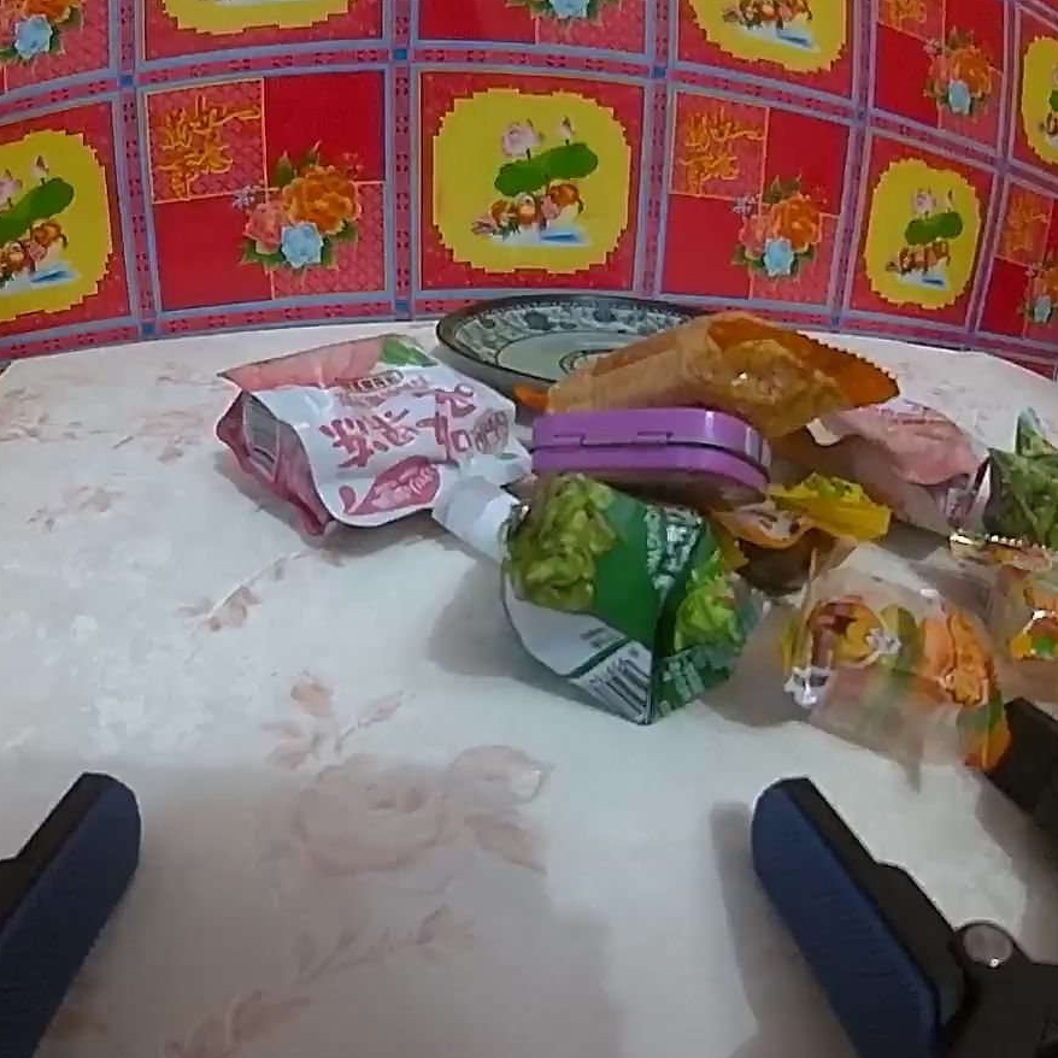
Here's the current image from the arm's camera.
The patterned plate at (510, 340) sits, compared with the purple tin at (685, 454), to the left in the photo.
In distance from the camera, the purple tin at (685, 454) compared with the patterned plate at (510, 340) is closer.
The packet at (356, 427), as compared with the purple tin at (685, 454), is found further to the left in the image.
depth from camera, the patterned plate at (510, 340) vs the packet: farther
